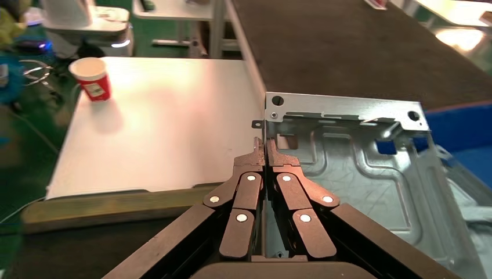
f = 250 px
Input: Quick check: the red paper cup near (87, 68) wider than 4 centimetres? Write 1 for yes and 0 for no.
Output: 1
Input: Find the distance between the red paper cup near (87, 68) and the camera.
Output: 68.3 centimetres
